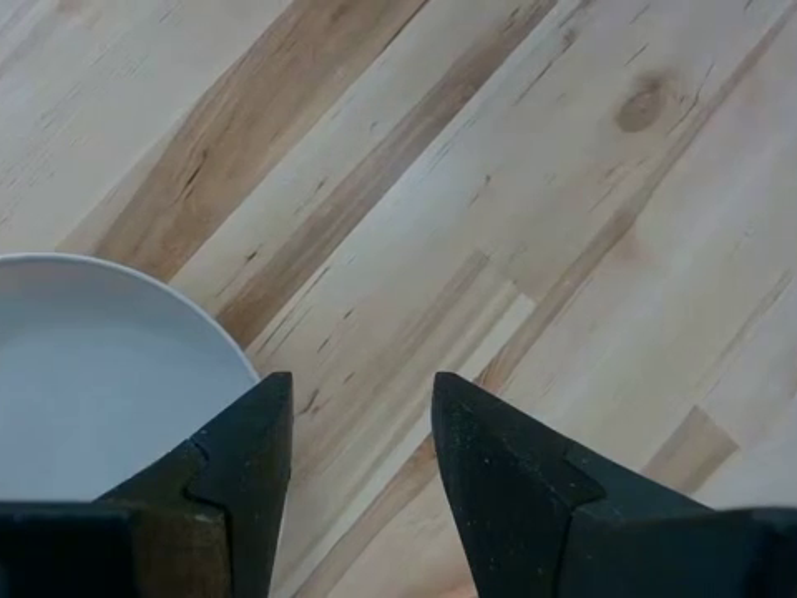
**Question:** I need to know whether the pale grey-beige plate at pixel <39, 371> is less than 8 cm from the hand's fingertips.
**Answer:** Nope.

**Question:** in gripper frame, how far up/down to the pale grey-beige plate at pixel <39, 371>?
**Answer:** Down by 4.8 cm.

